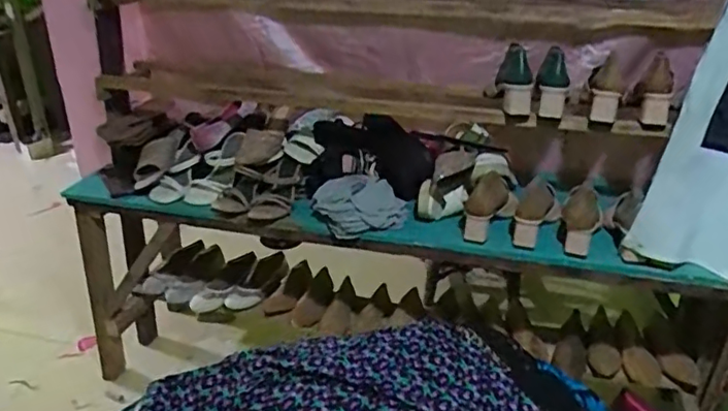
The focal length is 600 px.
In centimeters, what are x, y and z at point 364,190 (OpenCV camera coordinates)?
(0.1, -3.5, 139.1)

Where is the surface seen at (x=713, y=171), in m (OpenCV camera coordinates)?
(0.655, -0.063, 1.122)

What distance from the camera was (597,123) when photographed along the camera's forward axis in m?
1.214

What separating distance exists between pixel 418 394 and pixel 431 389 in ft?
0.085

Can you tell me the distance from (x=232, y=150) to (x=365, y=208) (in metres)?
0.449

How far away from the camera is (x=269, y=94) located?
1550 millimetres

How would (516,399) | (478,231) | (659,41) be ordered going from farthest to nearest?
(659,41)
(478,231)
(516,399)

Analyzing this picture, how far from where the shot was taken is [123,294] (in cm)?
166.1

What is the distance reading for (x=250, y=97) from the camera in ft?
5.078

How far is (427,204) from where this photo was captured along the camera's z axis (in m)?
1.316

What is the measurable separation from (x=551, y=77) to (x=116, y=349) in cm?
147.7

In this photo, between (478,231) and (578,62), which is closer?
(478,231)

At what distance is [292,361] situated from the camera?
861 millimetres

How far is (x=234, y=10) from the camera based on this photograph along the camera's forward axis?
64.15 inches

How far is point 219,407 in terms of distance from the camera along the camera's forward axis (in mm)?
842

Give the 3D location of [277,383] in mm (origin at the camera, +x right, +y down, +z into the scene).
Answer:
(-122, 252, 849)

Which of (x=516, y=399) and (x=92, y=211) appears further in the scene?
(x=92, y=211)

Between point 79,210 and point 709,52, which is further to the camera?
point 79,210

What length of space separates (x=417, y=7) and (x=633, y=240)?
713 millimetres

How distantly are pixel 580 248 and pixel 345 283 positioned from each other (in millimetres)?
750

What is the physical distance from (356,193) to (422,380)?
1.876 feet

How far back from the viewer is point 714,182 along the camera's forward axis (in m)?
1.127

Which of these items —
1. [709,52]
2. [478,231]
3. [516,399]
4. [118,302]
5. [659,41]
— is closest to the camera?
[516,399]
